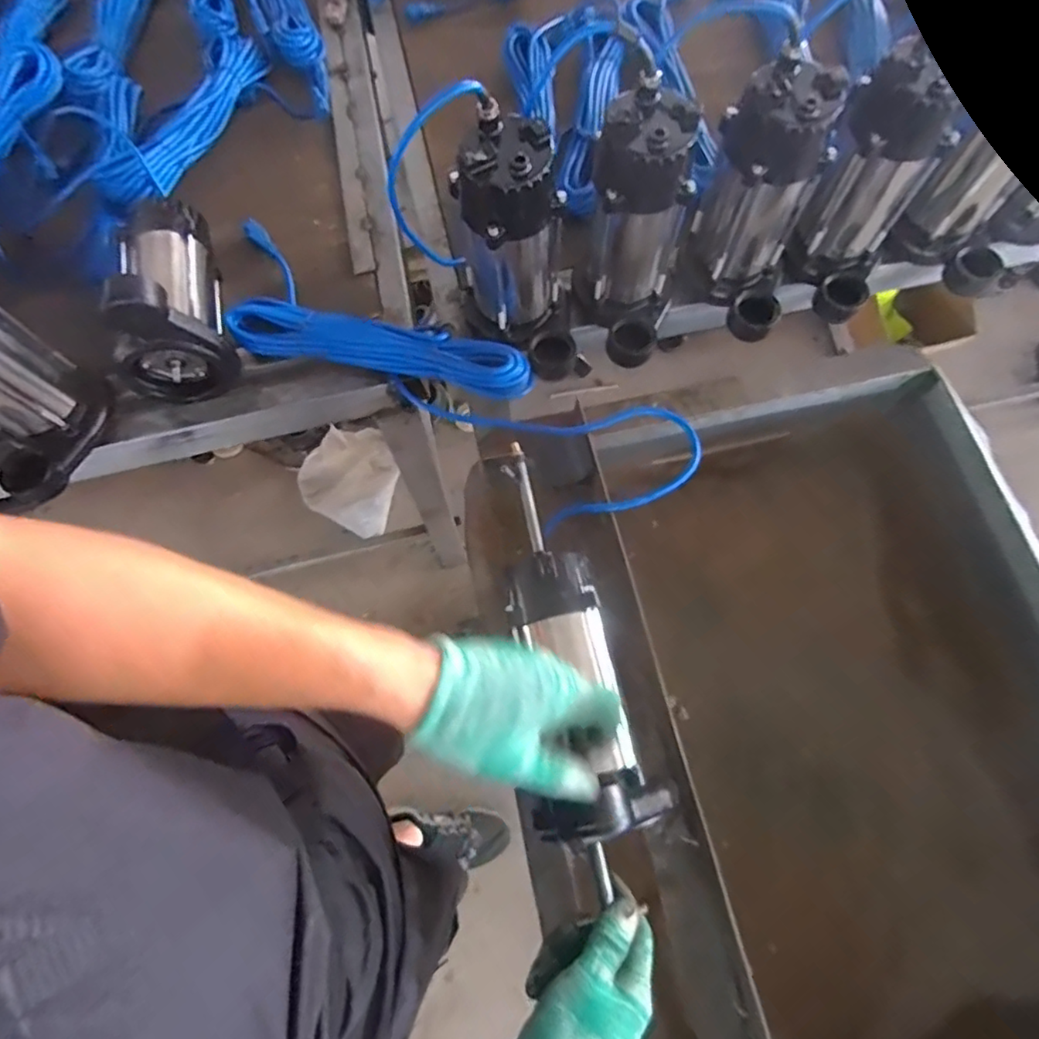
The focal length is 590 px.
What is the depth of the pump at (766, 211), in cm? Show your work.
Edge pixels: (810, 55), (727, 326)
Real size ≈ 29.9 cm
Size in pixels = √((810 − 727)² + (326 − 55)²) = 283 px
Distance from the camera = focal length × real size / size in pixels = 590 × 29.9 / 283 = 62.3 cm
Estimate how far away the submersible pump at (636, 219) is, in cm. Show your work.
Edge pixels: (659, 74), (611, 361)
Real size ≈ 29.9 cm
Size in pixels = √((659 − 611)² + (361 − 74)²) = 291 px
Distance from the camera = focal length × real size / size in pixels = 590 × 29.9 / 291 = 60.6 cm
